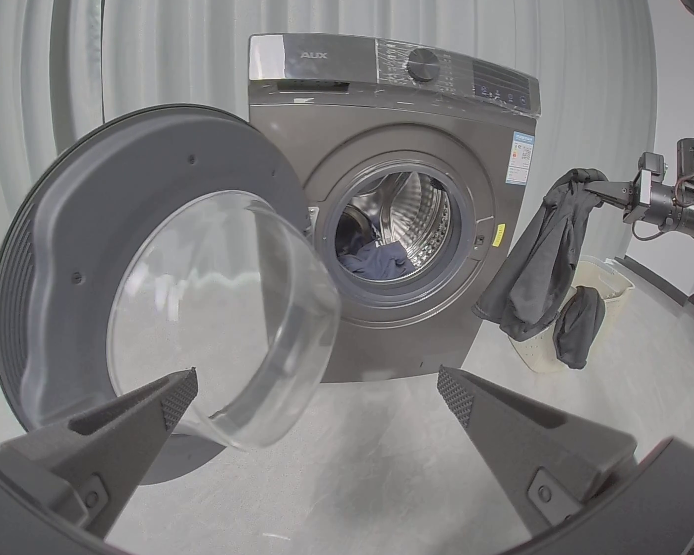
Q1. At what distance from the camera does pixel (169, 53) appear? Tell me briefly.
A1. Depth: 0.576 metres.

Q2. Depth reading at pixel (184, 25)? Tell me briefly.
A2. Roughly 0.527 metres from the viewpoint.

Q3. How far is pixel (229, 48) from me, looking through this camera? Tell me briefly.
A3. Somewhere near 0.632 metres.

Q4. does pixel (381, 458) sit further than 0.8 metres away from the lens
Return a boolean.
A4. False

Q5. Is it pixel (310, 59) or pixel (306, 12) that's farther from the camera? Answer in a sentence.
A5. That would be pixel (306, 12).

